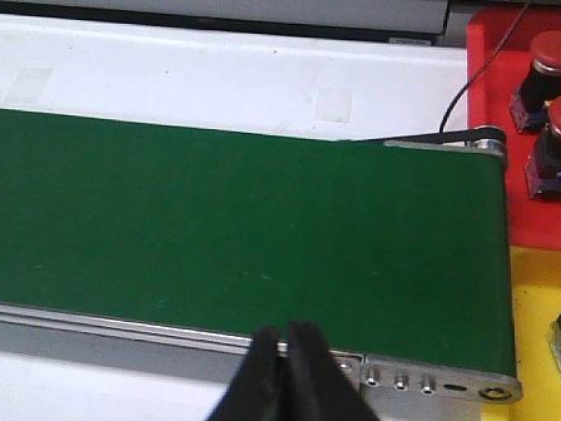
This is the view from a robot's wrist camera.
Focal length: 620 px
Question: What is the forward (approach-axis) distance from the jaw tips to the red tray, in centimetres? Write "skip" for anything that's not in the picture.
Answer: 37.6 centimeters

